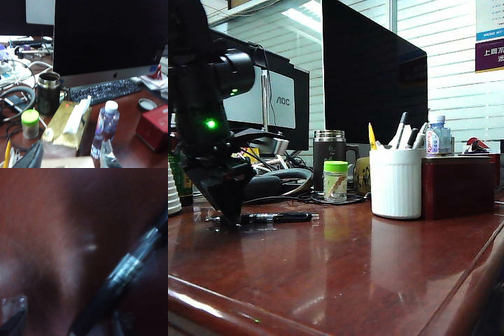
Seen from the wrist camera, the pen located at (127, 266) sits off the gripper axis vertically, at 3 centimetres up.
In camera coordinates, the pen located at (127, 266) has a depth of 9 centimetres.
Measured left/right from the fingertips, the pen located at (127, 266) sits 3 centimetres to the right.
